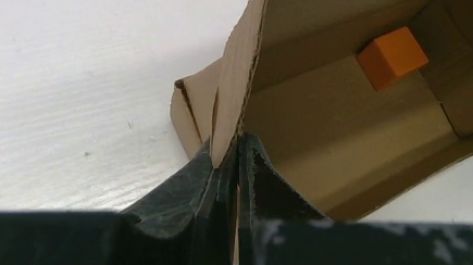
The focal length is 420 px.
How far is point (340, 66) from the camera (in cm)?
28.0
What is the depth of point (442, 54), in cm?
26.9
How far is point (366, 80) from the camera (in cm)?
28.2
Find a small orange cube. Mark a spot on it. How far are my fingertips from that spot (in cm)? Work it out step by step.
Where the fingertips would meet: pixel (235, 133), depth ≈ 15.0 cm
Small orange cube: pixel (394, 54), depth ≈ 26.2 cm
Ahead = object depth - fingertip depth = 26.2 - 15.0 = 11.2 cm
Right of the fingertips ≈ 9.5 cm
Down from the fingertips ≈ -3.7 cm
Distance = sqrt(ahead^2 + right^2 + down^2) = sqrt(11.2^2 + 9.5^2 + (-3.7)^2) = 15.1 cm
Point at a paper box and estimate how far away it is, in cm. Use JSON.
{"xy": [425, 128], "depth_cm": 28.1}
